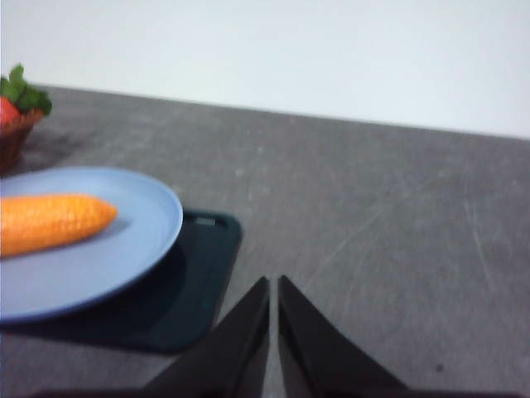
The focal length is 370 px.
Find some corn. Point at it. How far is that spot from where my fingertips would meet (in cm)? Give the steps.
Where the fingertips would meet: at (274, 287), depth ≈ 12.3 cm
Corn: at (52, 222), depth ≈ 29.5 cm
Ahead = object depth - fingertip depth = 29.5 - 12.3 = 17.2 cm
Right of the fingertips ≈ -17.3 cm
Down from the fingertips ≈ -1.0 cm
Total distance = √(ahead² + right² + down²) = √(17.2² + (-17.3)² + (-1.0)²) = 24.4 cm
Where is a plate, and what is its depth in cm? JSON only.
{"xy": [142, 240], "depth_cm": 33.1}
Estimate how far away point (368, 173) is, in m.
0.53
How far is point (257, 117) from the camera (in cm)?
69.9
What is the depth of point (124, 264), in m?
0.30
